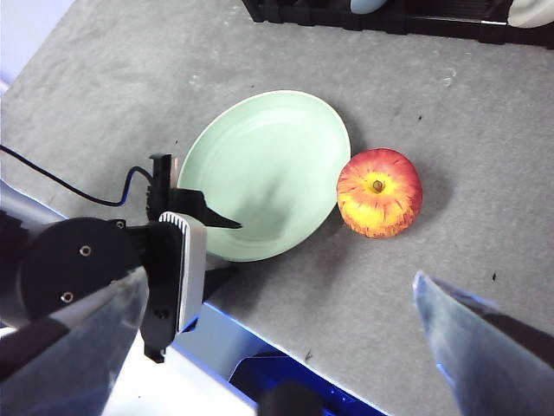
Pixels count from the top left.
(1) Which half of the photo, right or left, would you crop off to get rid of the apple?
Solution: right
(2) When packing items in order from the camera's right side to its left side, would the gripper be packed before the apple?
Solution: no
